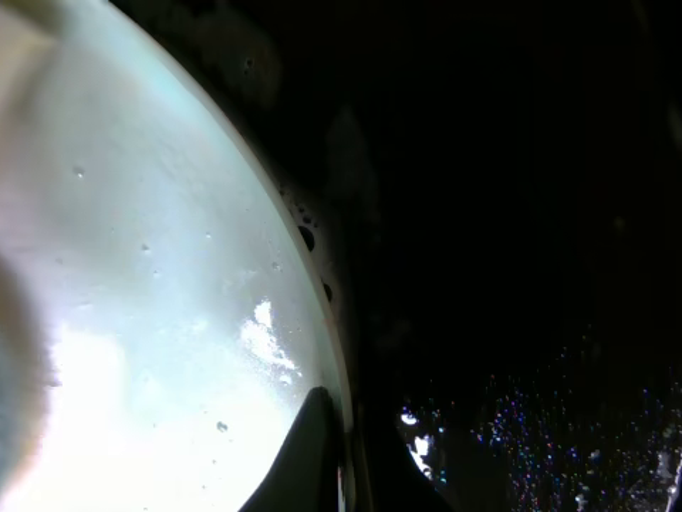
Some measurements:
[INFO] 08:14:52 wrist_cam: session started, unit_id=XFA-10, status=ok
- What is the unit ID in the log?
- It's XFA-10.
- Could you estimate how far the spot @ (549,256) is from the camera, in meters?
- Close to 0.09 metres.
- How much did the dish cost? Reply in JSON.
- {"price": null, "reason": "can't tell from the photo"}
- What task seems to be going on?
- It looks like a pale, wet dish is being washed over a dark, sudsy surface.
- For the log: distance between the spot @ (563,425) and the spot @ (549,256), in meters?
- 0.04 metres or so.
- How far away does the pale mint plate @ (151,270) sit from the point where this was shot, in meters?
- The depth is 0.10 metres.
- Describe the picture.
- A close-up shows a pale, round-edged dish with droplets on it at the left, a dark surface with bubbles and glittering specks at the right, and dark pointed gripper tips at the bottom.
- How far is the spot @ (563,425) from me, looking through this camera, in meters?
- It's 0.10 metres away.
